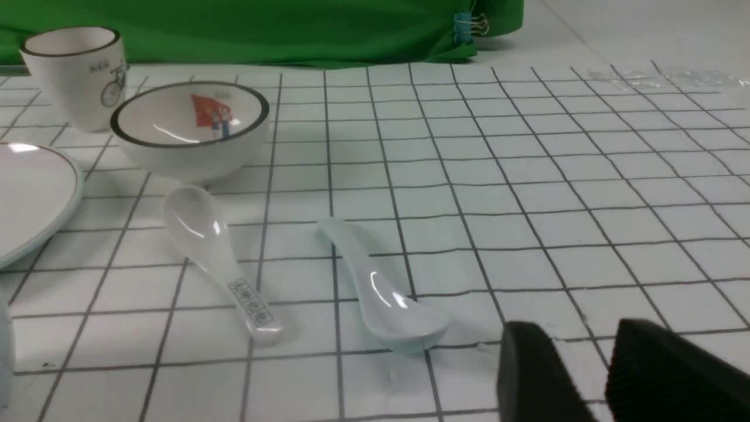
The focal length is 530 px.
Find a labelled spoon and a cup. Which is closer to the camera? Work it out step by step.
Labelled spoon: pixel (194, 218), depth ≈ 35.5 cm
Cup: pixel (74, 56), depth ≈ 42.6 cm
Comparison: 35.5 < 42.6
Closer: labelled spoon
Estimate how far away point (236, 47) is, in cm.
61.2
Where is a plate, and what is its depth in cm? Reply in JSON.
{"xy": [40, 173], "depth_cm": 40.1}
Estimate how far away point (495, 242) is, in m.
0.373
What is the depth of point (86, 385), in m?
0.271
